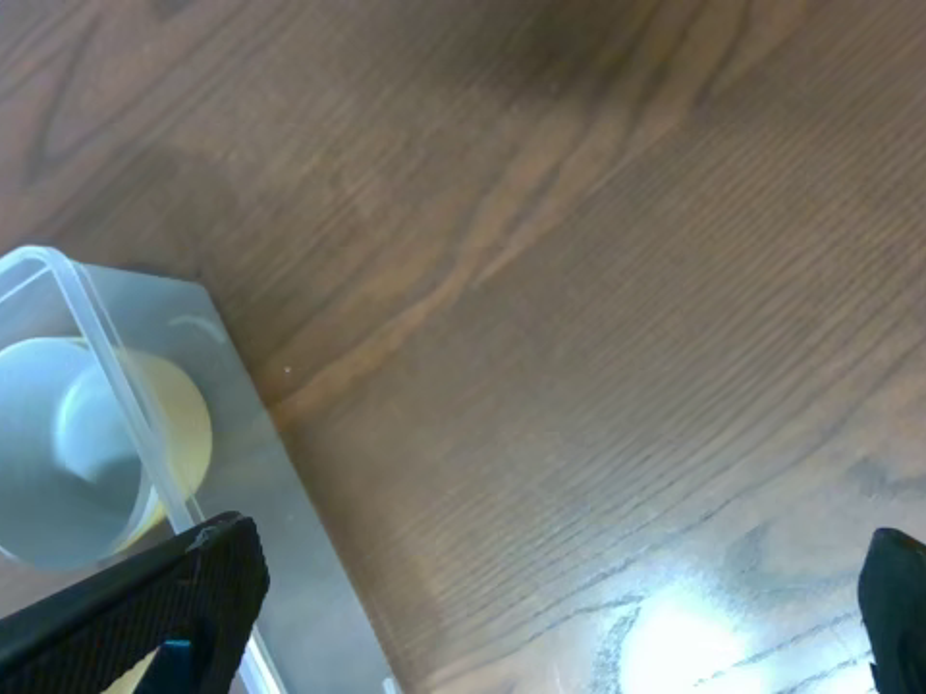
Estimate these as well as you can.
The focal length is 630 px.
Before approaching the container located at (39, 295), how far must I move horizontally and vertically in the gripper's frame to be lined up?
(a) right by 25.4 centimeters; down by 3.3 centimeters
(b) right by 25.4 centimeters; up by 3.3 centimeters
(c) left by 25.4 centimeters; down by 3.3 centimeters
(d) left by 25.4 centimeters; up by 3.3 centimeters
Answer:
c
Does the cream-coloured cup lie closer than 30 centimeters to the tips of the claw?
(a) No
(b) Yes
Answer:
a
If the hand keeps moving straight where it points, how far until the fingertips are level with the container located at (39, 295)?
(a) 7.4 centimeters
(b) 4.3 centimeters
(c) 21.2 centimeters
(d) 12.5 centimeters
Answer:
c
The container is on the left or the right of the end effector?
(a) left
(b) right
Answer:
a
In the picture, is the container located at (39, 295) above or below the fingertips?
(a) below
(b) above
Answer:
b
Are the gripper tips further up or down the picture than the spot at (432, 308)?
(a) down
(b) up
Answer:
a
